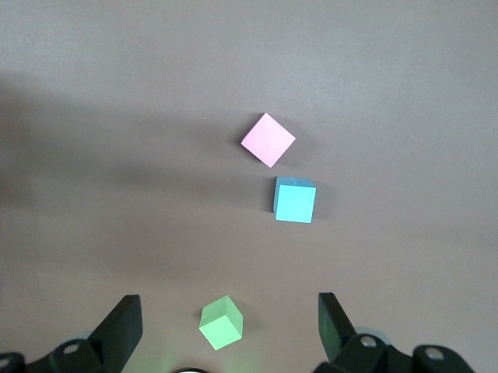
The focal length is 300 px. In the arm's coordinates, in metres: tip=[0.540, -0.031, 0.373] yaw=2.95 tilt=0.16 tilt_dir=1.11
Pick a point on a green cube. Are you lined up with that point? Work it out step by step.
Green cube: pixel (220, 326)
Where the gripper would land: (251, 163)
Offset right in the image ≈ -0.060 m
Offset up in the image ≈ -0.297 m
Image right, in the arm's axes = (cos(yaw), sin(yaw)) = (cos(2.95), sin(2.95)) = (-0.982, 0.190)
Image up, in the arm's axes = (-sin(yaw), cos(yaw)) = (-0.190, -0.982)
Move = offset right × image right + offset up × image up = -0.060 × (-0.982, 0.190) + (-0.297) × (-0.190, -0.982) = (0.115, 0.280) m
New position = tip + move = (0.540, -0.031) + (0.115, 0.280) = (0.655, 0.249) m
Distance to move = √(0.115² + 0.280²) = 0.303 m
Lined up (within 0.02 m)? 0.303 ≥ 0.02, so no
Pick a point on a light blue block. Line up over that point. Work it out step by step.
Light blue block: pixel (294, 193)
Where the gripper would land: (251, 163)
Offset right in the image ≈ 0.070 m
Offset up in the image ≈ -0.038 m
Image right, in the arm's axes = (cos(yaw), sin(yaw)) = (cos(2.95), sin(2.95)) = (-0.982, 0.190)
Image up, in the arm's axes = (-sin(yaw), cos(yaw)) = (-0.190, -0.982)
Move = offset right × image right + offset up × image up = 0.070 × (-0.982, 0.190) + (-0.038) × (-0.190, -0.982) = (-0.062, 0.051) m
New position = tip + move = (0.540, -0.031) + (-0.062, 0.051) = (0.478, 0.020) m
Distance to move = √((-0.062)² + 0.051²) = 0.080 m
Already lined up (within 0.02 m)? 0.080 ≥ 0.02, so no
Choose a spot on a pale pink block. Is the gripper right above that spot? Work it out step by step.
Pale pink block: pixel (268, 140)
Where the gripper would land: (251, 163)
Offset right in the image ≈ 0.029 m
Offset up in the image ≈ 0.047 m
Image right, in the arm's axes = (cos(yaw), sin(yaw)) = (cos(2.95), sin(2.95)) = (-0.982, 0.190)
Image up, in the arm's axes = (-sin(yaw), cos(yaw)) = (-0.190, -0.982)
Move = offset right × image right + offset up × image up = 0.029 × (-0.982, 0.190) + 0.047 × (-0.190, -0.982) = (-0.037, -0.041) m
New position = tip + move = (0.540, -0.031) + (-0.037, -0.041) = (0.503, -0.072) m
Distance to move = √((-0.037)² + (-0.041)²) = 0.055 m
Lined up (within 0.02 m)? 0.055 ≥ 0.02, so no
